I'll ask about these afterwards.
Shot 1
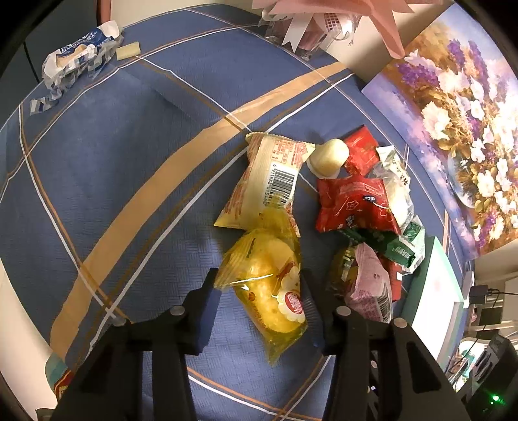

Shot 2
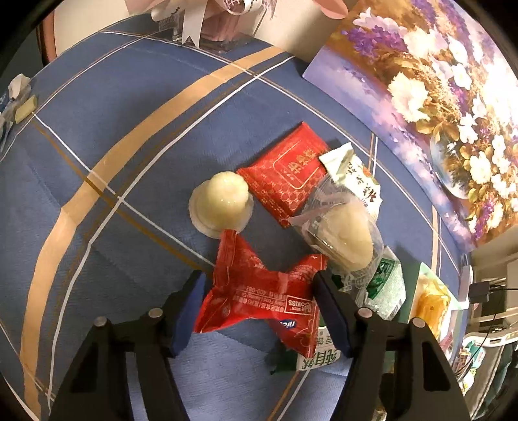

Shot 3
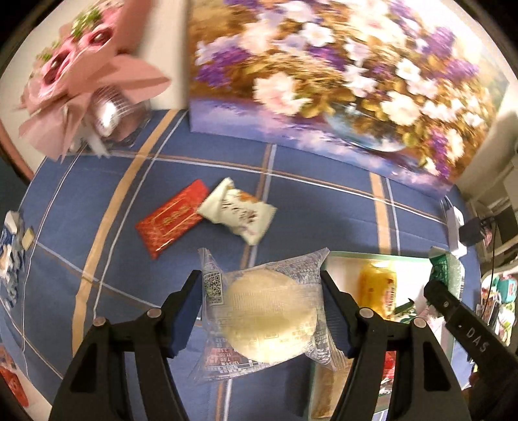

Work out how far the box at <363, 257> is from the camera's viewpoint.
23.0 cm.
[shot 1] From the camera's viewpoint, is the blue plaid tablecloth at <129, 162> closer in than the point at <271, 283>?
No.
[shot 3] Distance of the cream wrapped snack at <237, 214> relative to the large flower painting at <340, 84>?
24.4 cm.
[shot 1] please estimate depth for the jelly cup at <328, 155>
18.9 cm.
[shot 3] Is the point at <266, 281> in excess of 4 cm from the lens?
Yes.
